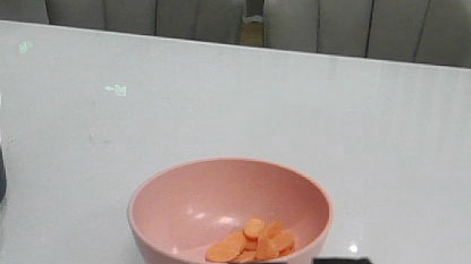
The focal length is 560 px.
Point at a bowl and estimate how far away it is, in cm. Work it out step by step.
Location: (184, 209)
Edge pixels: (138, 246), (331, 201)
Span in pixels = √((331 − 138)² + (246 − 201)²) = 198 px
True span ≈ 13.5 cm
Distance = focal length × true span ÷ span in pixels = 560 × 13.5 ÷ 198 = 38.2 cm
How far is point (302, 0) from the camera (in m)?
1.232
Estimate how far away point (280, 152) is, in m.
0.575
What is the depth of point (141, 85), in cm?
72.0
